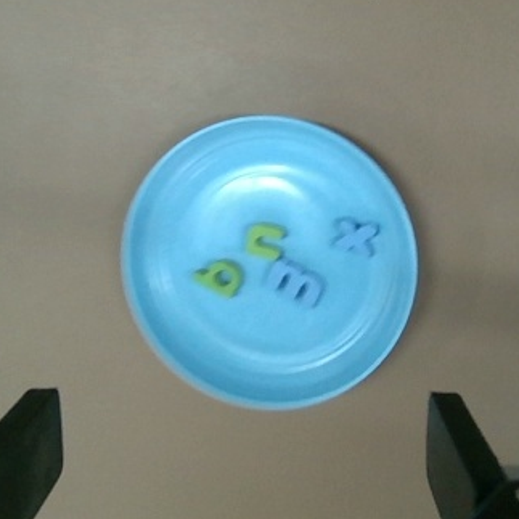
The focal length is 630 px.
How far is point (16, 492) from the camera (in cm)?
12.6
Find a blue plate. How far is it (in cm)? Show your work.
Position in the image: (269, 249)
Endpoints: (122, 262), (416, 262)
Apparent size = 416 − 122 = 294 px
True size ≈ 19.9 cm
Distance = focal length × true size / apparent size = 630 × 19.9 / 294 = 42.6 cm
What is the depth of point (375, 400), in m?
0.44
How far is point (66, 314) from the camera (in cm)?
47.2
